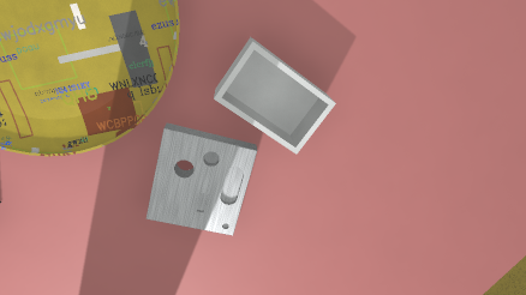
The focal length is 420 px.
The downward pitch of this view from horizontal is 70°.
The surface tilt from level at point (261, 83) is 0°.
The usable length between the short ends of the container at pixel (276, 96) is 8 cm.
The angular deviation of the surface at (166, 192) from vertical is 90°.
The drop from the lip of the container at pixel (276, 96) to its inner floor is 4 cm.
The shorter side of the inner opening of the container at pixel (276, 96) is 5 cm.
